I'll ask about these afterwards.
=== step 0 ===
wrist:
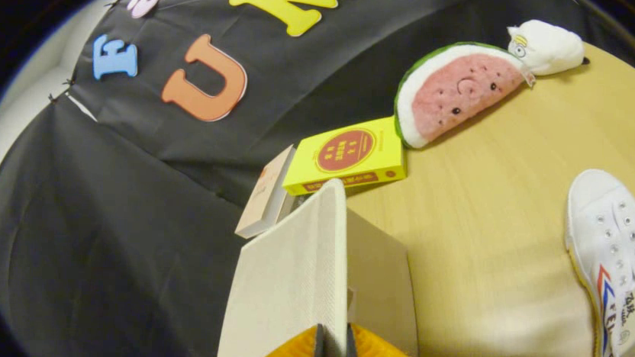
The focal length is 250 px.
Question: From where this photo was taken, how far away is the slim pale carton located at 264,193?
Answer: About 0.62 m.

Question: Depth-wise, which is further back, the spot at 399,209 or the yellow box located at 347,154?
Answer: The yellow box located at 347,154.

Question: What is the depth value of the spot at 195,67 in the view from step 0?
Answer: About 0.71 m.

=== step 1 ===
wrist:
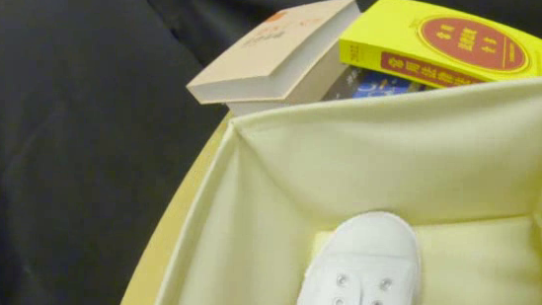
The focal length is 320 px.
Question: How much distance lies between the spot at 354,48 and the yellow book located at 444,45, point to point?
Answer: About 0.10 m.

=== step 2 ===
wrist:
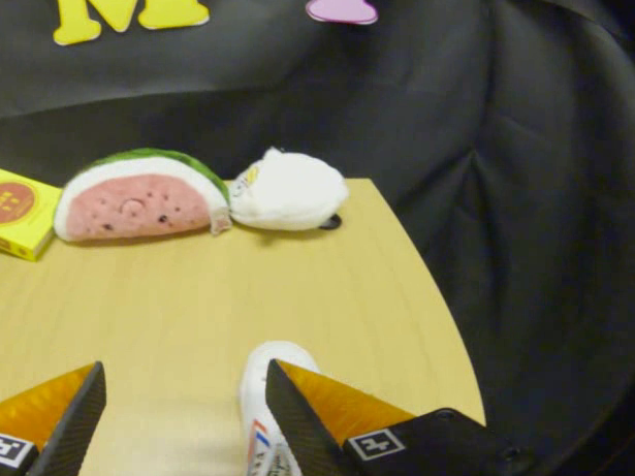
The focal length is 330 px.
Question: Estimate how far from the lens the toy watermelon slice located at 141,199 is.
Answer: About 0.45 m.

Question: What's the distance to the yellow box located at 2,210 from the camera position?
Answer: About 0.39 m.

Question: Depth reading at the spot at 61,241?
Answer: About 0.46 m.

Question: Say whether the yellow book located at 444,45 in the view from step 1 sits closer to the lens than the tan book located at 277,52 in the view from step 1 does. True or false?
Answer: True.

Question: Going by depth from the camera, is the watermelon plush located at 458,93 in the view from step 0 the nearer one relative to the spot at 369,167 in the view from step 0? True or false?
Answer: True.

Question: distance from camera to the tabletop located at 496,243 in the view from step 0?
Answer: About 0.23 m.

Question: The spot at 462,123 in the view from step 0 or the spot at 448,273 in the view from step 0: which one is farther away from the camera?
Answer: The spot at 462,123 in the view from step 0.

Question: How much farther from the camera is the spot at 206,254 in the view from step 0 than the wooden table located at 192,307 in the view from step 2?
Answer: 0.48 m.

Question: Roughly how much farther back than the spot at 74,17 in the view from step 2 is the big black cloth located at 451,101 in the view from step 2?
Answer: About 0.37 m.

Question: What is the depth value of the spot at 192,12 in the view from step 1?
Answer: About 0.75 m.

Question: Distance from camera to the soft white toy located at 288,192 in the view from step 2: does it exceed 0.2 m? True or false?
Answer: True.

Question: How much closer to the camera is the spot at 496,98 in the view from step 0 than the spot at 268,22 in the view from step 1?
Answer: 0.21 m.

